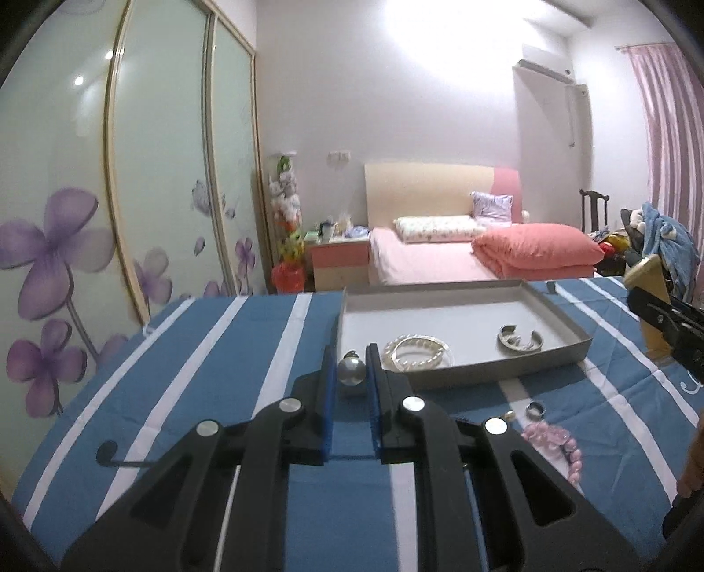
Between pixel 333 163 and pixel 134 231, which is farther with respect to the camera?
pixel 333 163

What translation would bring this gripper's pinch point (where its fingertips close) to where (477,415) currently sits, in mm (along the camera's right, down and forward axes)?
(122, 89, 90)

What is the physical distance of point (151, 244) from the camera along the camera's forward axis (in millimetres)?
842

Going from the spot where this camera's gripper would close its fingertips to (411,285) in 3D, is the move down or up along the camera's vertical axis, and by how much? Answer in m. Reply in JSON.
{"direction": "up", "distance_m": 0.037}

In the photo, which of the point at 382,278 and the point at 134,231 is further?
the point at 382,278

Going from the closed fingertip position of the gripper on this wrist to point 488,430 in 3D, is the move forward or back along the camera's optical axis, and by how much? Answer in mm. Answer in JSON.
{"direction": "back", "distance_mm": 72}

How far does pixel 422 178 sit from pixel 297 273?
1284 mm

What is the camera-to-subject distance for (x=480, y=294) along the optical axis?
42.8 cm

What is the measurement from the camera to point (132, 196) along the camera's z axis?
0.700 metres

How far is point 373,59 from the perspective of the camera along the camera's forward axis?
1.712 meters

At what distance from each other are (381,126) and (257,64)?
129.7 centimetres

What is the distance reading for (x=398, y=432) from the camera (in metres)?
0.067

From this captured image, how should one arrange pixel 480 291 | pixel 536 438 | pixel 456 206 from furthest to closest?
pixel 456 206, pixel 480 291, pixel 536 438

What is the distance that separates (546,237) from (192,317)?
1508mm

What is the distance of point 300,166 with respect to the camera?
6.853ft

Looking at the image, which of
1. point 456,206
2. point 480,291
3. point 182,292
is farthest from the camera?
point 456,206

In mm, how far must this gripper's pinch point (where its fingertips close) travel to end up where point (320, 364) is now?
200

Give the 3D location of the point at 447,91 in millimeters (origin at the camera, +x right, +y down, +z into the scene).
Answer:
(847, -1728, 1813)

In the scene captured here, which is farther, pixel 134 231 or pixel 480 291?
pixel 134 231

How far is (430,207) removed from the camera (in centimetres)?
214.8

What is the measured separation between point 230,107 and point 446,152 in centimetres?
176.6

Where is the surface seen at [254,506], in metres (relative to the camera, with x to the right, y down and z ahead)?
(-0.019, 0.043, 0.037)

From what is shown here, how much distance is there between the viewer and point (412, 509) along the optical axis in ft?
0.474

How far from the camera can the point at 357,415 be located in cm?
24.0

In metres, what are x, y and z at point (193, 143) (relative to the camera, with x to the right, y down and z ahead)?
(-0.826, -0.751, 1.086)

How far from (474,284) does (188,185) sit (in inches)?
51.48

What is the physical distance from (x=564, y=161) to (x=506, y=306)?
2903mm
